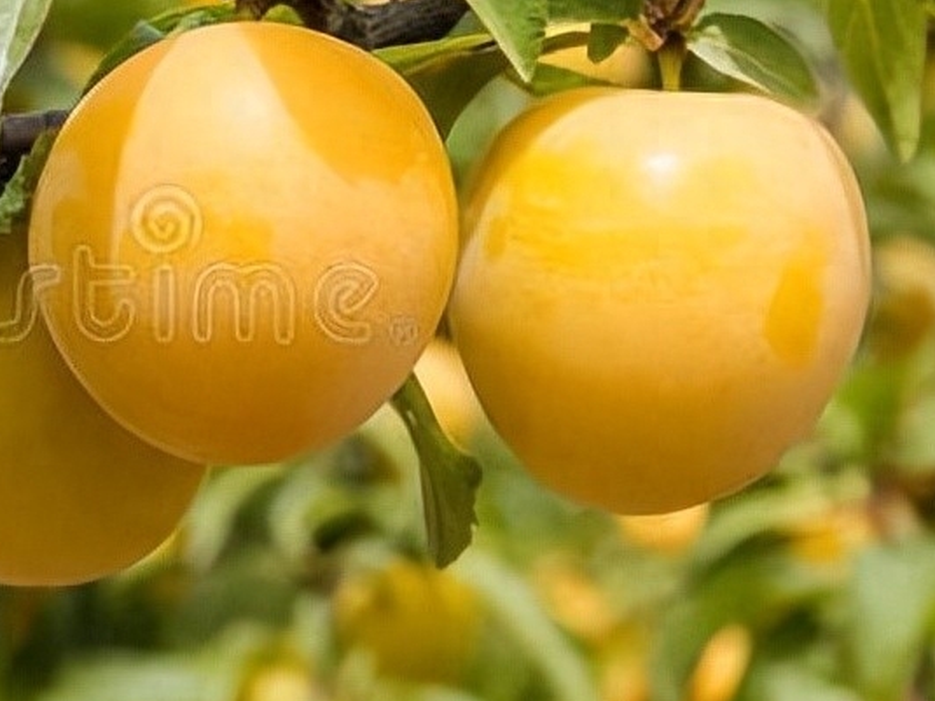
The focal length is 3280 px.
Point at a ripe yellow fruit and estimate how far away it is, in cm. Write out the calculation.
Position in the image: (243, 242)
Edges: (177, 451), (310, 32)
Apparent span = √((310 - 177)² + (451 - 32)²) = 440 px
Physical span ≈ 5.2 cm
Depth = focal length × physical span / apparent span = 3280 × 5.2 / 440 = 38.8 cm
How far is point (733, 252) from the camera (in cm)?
39.5
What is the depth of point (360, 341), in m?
0.39
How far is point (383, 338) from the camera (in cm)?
38.8
